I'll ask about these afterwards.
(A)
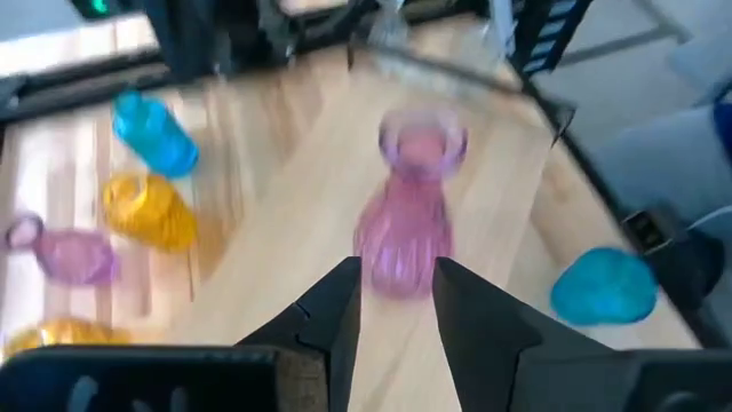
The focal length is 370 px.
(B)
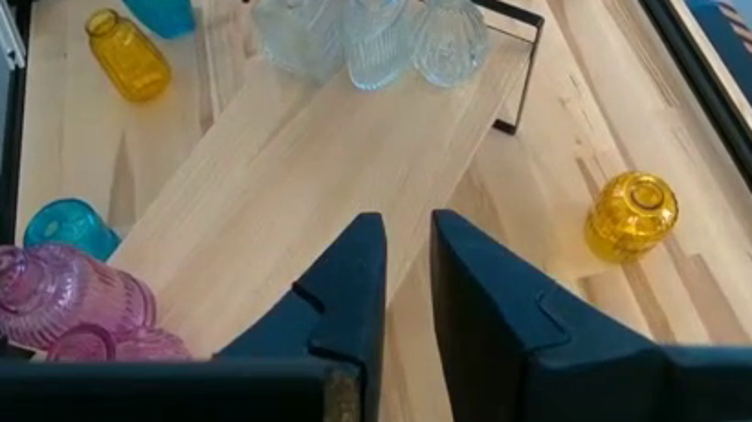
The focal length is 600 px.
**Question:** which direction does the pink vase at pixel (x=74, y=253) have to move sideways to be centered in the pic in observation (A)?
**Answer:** Right

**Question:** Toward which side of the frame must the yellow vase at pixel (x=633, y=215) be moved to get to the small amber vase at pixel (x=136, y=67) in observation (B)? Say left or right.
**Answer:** Left

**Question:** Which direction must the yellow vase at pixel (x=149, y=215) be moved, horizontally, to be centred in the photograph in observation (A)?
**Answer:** Right

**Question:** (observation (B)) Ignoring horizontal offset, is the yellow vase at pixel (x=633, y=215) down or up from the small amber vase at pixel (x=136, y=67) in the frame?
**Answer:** Down

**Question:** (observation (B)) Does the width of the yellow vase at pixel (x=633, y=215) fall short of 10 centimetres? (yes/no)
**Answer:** Yes

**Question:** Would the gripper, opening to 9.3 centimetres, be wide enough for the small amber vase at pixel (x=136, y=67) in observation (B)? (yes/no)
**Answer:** Yes

